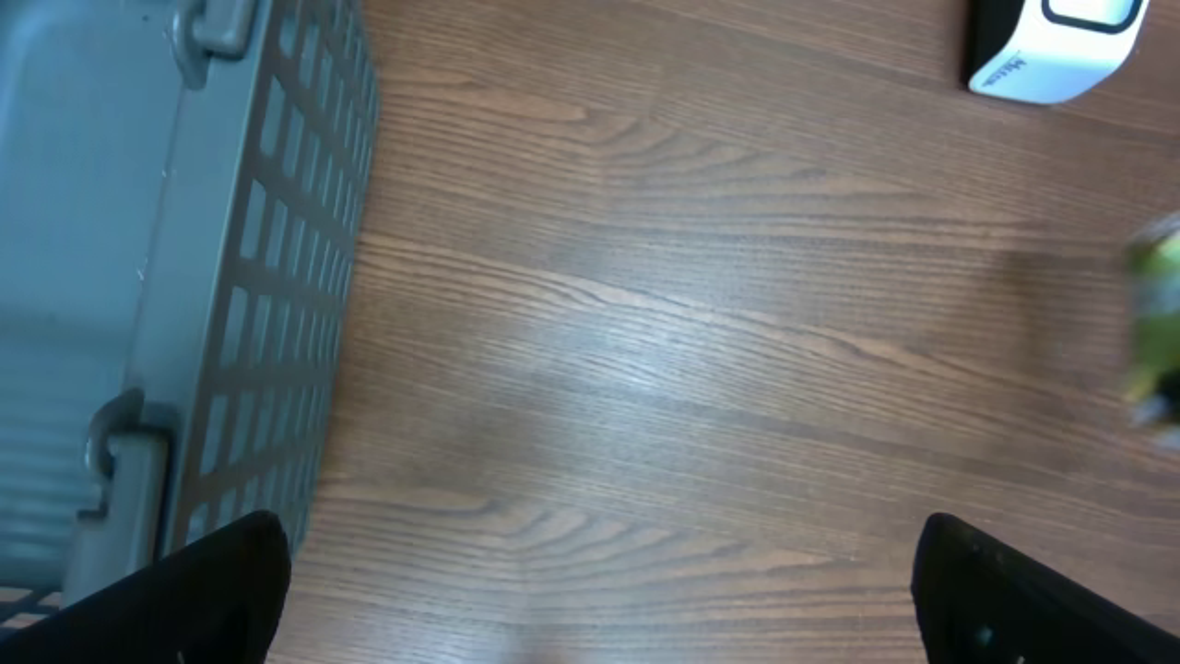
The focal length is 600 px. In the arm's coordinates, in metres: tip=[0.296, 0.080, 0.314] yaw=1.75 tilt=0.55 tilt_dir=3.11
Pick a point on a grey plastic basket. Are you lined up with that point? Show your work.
Grey plastic basket: at (190, 104)
Where the gripper would land: (531, 419)
Offset right in the picture ≈ -0.105 m
Offset up in the picture ≈ 0.103 m
Picture right, in the arm's axes = (cos(yaw), sin(yaw)) = (cos(1.75), sin(1.75)) = (-0.178, 0.984)
Picture up, in the arm's axes = (-sin(yaw), cos(yaw)) = (-0.984, -0.178)
Move = offset right × picture right + offset up × picture up = -0.105 × (-0.178, 0.984) + 0.103 × (-0.984, -0.178) = (-0.083, -0.122) m
New position = tip + move = (0.296, 0.080) + (-0.083, -0.122) = (0.213, -0.042) m
Length of the move = √((-0.083)² + (-0.122)²) = 0.148 m
Lined up (within 0.02 m)? 0.148 ≥ 0.02, so no
